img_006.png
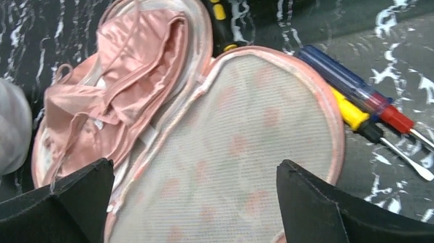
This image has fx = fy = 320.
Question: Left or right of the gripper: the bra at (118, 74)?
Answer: left

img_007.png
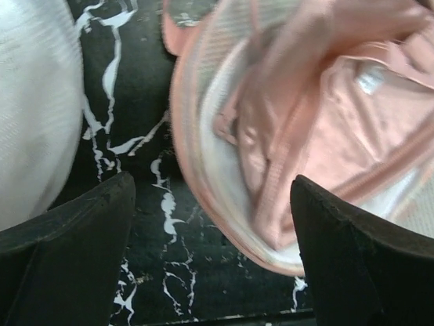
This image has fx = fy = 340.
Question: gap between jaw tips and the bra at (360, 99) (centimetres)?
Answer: 11.3

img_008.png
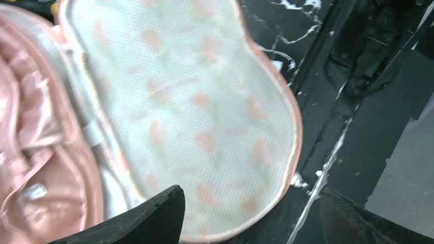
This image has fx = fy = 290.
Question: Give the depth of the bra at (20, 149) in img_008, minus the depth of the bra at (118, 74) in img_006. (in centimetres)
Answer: -12.9

